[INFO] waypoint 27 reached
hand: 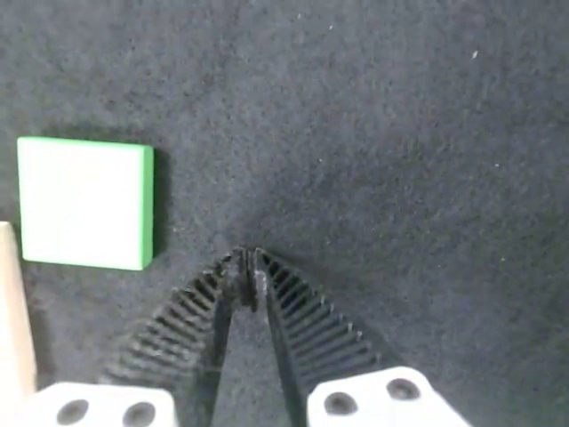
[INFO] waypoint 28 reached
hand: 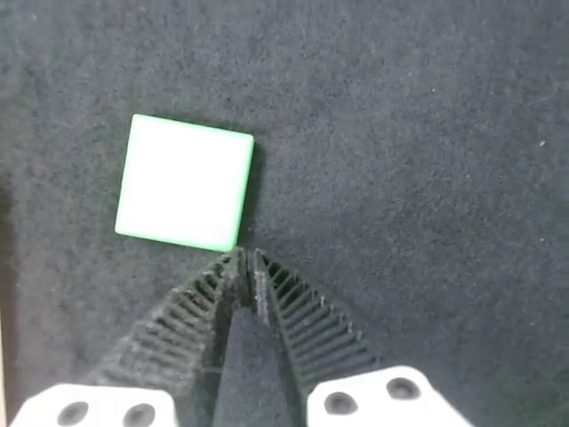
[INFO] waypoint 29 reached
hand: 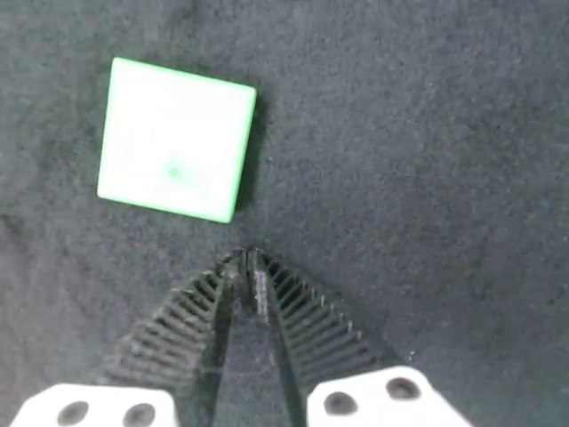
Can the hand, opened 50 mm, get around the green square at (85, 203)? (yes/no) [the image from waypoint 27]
Yes.
